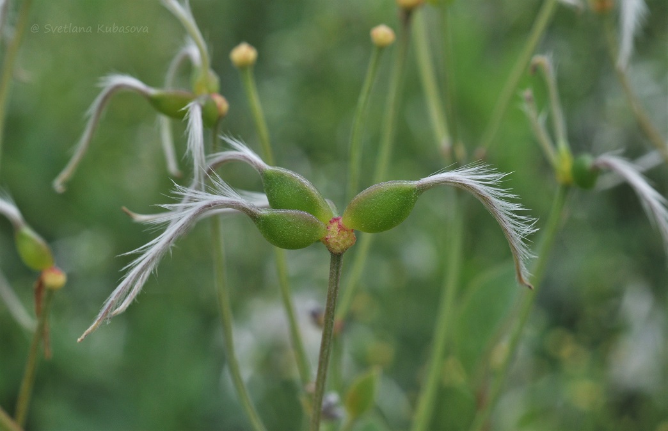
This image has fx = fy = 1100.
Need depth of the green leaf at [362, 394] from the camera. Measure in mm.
112 millimeters
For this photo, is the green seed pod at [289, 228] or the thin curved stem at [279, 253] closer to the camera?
the green seed pod
